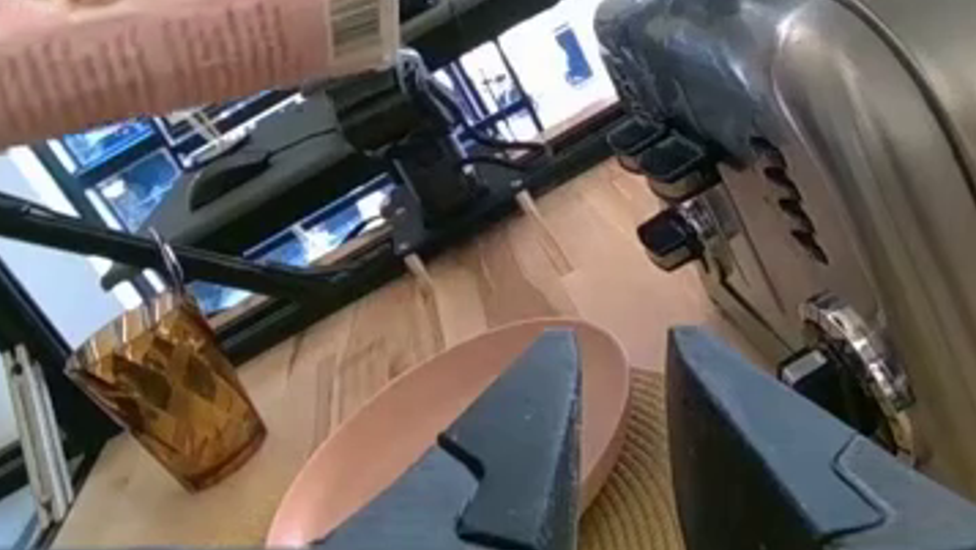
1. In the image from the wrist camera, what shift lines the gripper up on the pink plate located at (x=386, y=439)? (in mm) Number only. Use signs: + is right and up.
(-92, -221)
